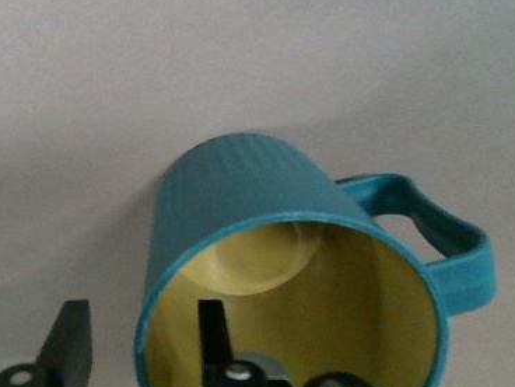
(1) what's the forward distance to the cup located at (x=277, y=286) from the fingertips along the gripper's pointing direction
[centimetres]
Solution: Estimated 5.3 cm.
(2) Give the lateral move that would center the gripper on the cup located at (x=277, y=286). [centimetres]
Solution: That's 5.1 cm right.
